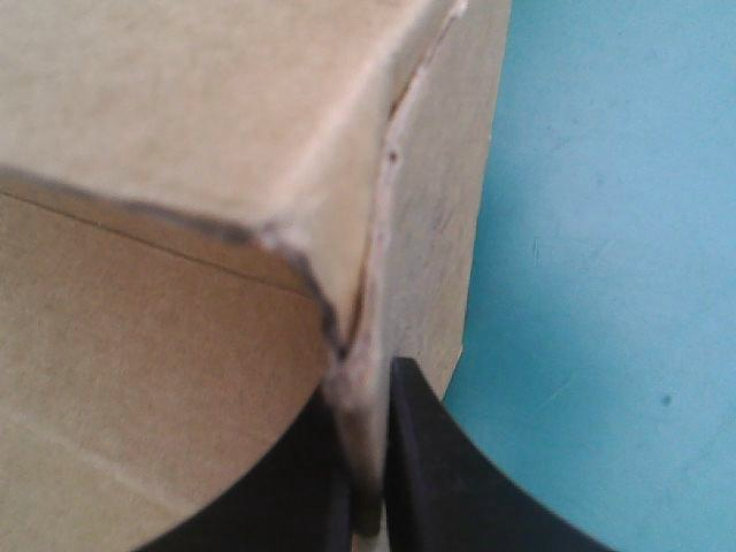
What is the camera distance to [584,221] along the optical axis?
0.231 meters

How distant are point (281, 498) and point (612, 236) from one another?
195mm

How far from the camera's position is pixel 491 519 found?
0.066m

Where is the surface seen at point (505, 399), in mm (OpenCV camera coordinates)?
(57, 62, 236)

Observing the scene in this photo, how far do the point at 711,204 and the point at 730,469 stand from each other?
9.9 cm

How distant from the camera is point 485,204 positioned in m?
0.243

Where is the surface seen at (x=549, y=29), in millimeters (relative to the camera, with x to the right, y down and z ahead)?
(76, -92, 239)

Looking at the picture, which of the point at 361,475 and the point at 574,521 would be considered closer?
the point at 361,475

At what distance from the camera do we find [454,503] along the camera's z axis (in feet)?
0.228

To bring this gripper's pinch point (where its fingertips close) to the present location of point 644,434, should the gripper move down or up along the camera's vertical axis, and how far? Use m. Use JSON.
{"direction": "down", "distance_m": 0.039}

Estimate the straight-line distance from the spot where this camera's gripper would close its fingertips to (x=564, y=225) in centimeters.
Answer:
14.3

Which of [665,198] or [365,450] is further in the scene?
[665,198]

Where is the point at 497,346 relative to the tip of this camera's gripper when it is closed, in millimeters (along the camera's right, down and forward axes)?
(53, 9, 116)

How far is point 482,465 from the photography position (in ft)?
0.262

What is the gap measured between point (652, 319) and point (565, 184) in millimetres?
62

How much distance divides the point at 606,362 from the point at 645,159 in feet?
0.268

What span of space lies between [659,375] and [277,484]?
19.3 cm

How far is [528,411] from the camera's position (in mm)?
233

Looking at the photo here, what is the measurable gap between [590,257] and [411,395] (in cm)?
15.5

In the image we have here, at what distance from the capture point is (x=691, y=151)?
0.221 metres

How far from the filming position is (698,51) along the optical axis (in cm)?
22.2

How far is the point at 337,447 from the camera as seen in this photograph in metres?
0.083

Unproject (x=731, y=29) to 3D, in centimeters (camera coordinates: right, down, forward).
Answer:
(14.0, -8.4, 21.9)

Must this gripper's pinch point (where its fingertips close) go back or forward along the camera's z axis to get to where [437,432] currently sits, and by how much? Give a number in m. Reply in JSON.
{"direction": "back", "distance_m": 0.034}
